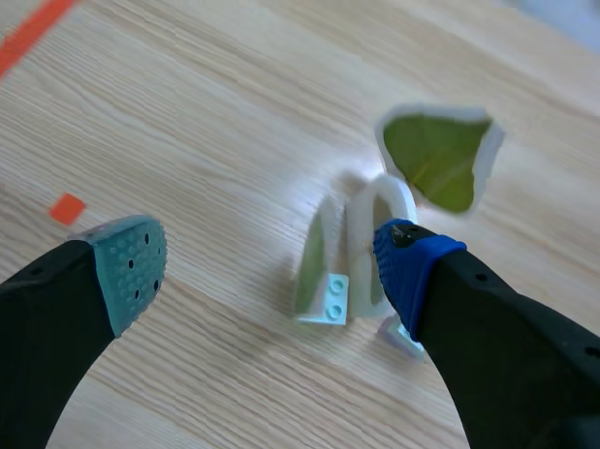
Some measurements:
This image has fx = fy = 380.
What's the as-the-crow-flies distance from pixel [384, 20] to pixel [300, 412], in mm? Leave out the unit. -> 350
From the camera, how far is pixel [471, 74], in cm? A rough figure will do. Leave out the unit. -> 36
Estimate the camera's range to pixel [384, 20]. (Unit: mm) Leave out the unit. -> 360
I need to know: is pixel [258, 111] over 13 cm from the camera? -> yes
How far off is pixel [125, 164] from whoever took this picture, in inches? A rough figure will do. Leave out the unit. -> 11
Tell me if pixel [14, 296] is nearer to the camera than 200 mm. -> yes
